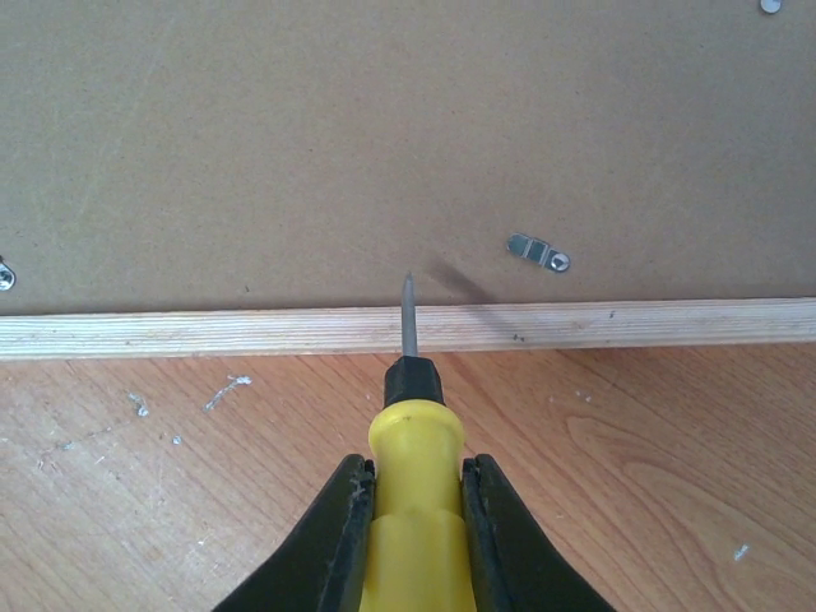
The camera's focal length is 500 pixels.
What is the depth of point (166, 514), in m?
0.178
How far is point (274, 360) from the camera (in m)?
0.184
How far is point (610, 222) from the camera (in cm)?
19.0
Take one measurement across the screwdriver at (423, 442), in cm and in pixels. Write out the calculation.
Physical span ≈ 1.9 cm
Opposite edges: (369, 442), (463, 442)
Span in pixels = 463 - 369 = 94 px
